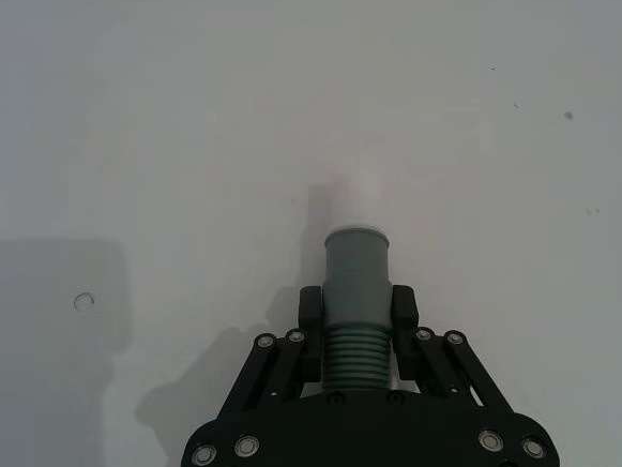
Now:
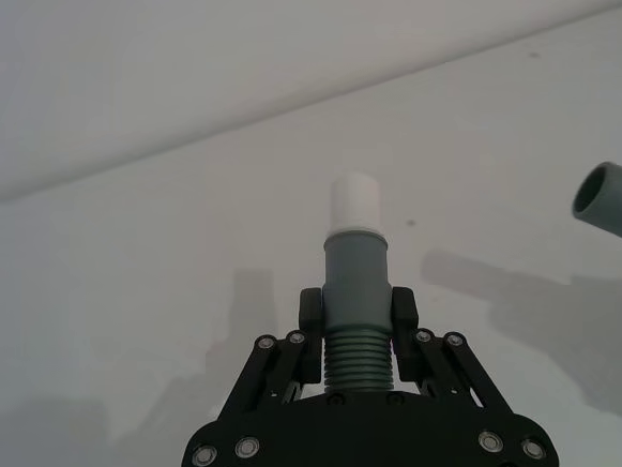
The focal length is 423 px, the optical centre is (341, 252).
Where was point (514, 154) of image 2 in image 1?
out of view
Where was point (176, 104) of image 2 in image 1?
out of view
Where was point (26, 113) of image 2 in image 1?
out of view
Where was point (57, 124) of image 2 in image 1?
out of view
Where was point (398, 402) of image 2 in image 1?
on the gripper
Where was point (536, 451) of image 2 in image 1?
on the gripper
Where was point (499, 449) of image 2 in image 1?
on the gripper
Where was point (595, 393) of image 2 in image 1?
out of view
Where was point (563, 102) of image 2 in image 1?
out of view
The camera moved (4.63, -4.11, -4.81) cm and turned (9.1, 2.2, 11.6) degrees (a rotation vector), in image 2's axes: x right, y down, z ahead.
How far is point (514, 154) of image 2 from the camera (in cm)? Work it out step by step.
In image 1: out of view, so can't triangulate
Depth ≈ 32.1 cm
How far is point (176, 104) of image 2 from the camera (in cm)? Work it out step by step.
In image 1: out of view, so can't triangulate
Depth ≈ 29.6 cm
